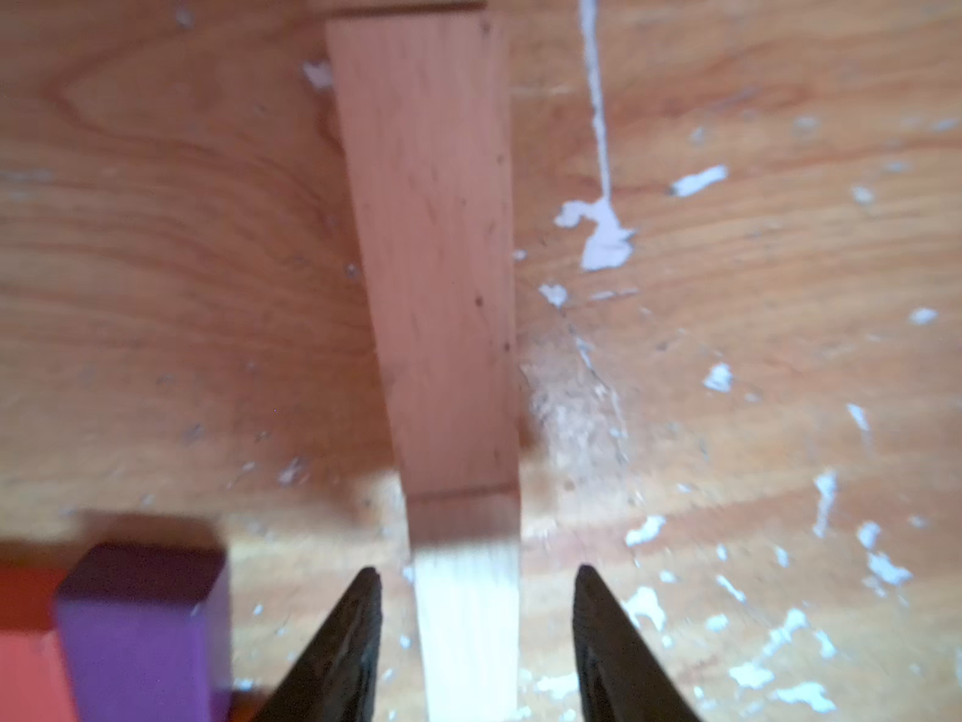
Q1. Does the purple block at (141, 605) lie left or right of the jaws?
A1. Left, judging by the image.

